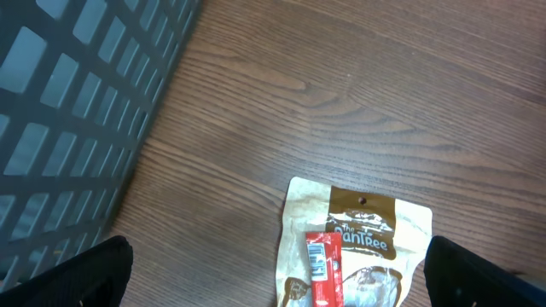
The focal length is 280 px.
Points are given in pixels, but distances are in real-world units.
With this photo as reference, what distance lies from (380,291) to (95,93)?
0.291 m

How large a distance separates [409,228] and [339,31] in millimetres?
230

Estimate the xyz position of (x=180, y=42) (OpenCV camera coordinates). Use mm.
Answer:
(-96, -114, 281)

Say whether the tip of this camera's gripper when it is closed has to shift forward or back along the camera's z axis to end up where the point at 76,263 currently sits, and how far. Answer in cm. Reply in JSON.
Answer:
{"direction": "back", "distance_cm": 2.6}

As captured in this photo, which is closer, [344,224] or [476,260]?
[476,260]

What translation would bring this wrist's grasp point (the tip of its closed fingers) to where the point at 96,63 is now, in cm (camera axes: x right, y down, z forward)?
(-10.6, -8.8, 6.9)

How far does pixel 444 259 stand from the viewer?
0.079 m

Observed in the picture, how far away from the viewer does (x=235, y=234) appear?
28.8 centimetres

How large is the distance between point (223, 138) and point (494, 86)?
0.317 m

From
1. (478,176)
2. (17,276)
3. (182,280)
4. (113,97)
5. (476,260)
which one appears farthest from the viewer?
(478,176)

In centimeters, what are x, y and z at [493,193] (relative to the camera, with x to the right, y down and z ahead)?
(24.2, 4.3, 30.3)

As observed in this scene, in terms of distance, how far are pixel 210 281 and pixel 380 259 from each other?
0.559ft

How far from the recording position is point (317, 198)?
28.8 cm

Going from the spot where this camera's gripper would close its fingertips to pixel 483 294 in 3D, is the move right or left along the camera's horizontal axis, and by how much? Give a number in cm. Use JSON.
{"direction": "right", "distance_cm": 5.1}

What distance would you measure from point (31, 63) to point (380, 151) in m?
0.291

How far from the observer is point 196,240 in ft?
0.940

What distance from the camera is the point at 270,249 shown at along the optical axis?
0.944 feet

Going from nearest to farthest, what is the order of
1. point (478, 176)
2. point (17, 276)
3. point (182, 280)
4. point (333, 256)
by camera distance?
point (17, 276) → point (333, 256) → point (182, 280) → point (478, 176)

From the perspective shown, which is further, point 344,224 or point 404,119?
point 404,119

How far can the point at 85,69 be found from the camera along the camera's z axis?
0.517ft

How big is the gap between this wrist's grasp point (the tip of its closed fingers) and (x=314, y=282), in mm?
182

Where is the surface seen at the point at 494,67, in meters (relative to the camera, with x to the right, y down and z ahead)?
(0.258, -0.102, 0.321)

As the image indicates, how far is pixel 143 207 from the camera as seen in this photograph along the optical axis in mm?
289

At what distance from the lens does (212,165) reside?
29.6cm

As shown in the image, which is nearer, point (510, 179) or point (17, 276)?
point (17, 276)

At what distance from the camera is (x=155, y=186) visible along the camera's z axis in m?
0.292

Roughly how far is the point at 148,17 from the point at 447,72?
0.316 metres
